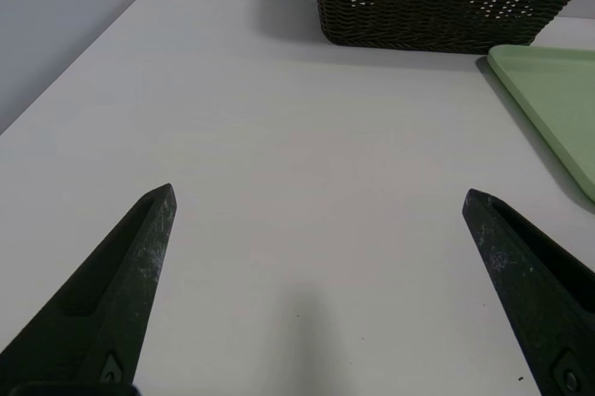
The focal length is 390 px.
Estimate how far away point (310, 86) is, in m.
0.366
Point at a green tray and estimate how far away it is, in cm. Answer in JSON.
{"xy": [593, 95], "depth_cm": 37.4}
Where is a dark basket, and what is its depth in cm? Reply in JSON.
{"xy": [426, 20], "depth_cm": 40.7}
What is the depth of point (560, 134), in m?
0.319
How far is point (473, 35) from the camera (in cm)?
41.9
